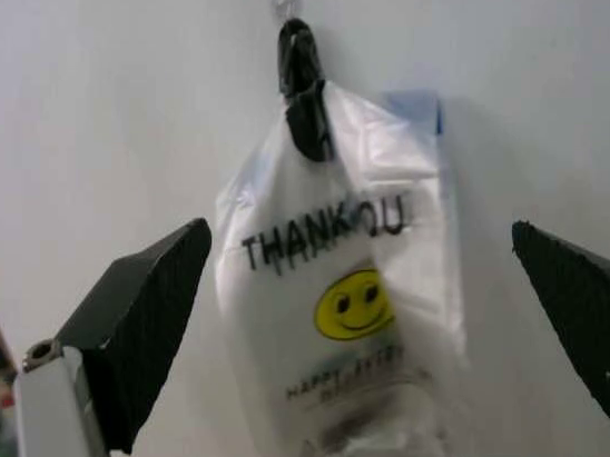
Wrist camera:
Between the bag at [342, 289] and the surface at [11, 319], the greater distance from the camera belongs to the surface at [11, 319].
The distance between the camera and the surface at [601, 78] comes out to 13 inches.
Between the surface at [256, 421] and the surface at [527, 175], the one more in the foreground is the surface at [527, 175].
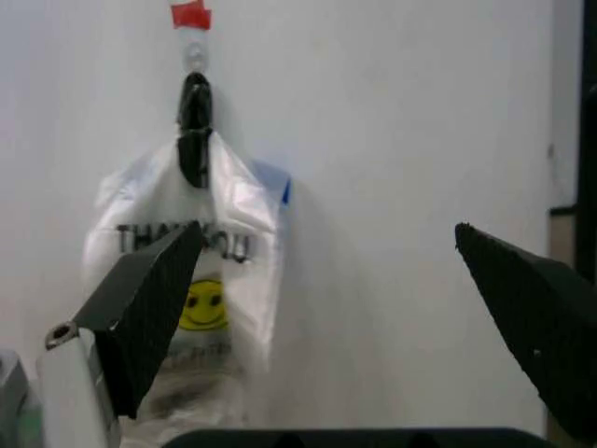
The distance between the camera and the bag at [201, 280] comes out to 18 inches.
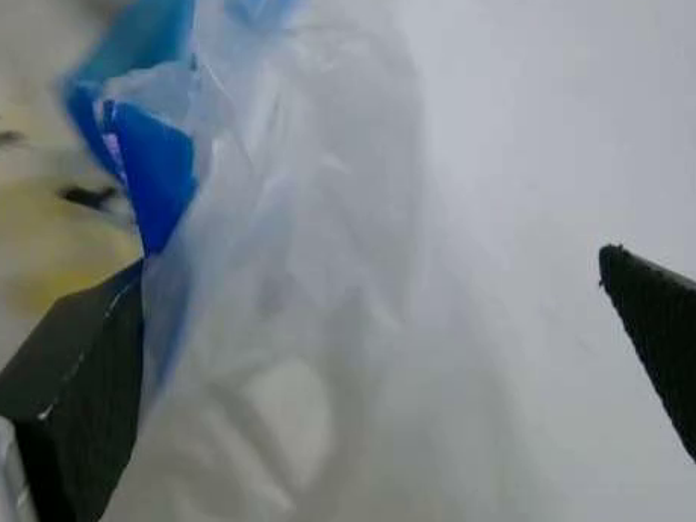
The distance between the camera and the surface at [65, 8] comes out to 11 inches.
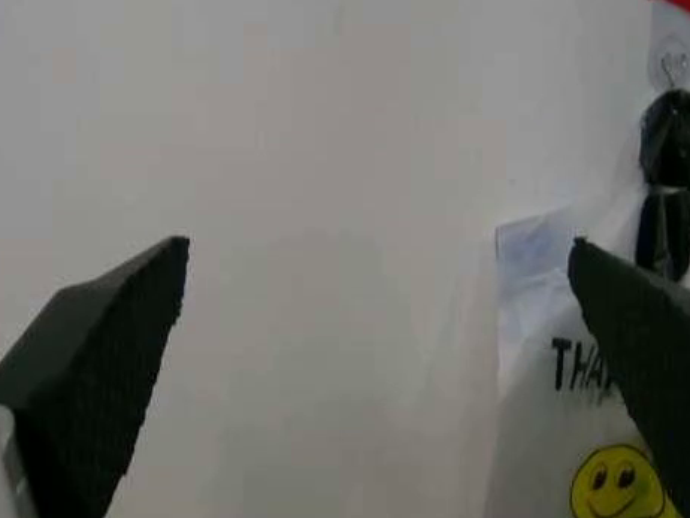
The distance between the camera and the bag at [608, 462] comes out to 16 inches.
